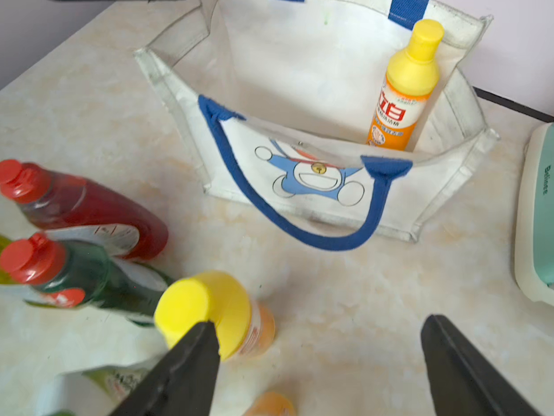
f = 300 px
Are my finger tips less than 10 centimetres off from the orange dish soap bottle at x=413, y=73? Return a boolean.
false
Are my finger tips less than 50 centimetres off from the white bottle at x=90, y=392? Return a boolean.
true
Are my finger tips less than 28 centimetres off from the bag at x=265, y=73? Return a boolean.
false
